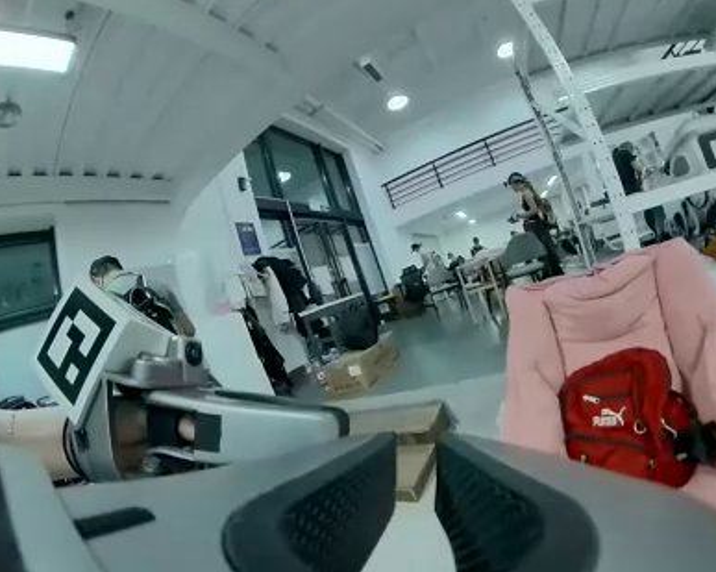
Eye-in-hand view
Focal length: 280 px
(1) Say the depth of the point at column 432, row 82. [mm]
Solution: 4789 mm.
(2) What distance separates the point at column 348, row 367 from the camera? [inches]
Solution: 85 in.
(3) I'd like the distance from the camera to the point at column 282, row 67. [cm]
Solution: 164 cm.
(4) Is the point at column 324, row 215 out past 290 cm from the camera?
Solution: Yes.
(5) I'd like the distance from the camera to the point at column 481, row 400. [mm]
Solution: 1425 mm.
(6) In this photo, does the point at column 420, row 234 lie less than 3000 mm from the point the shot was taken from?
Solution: No.
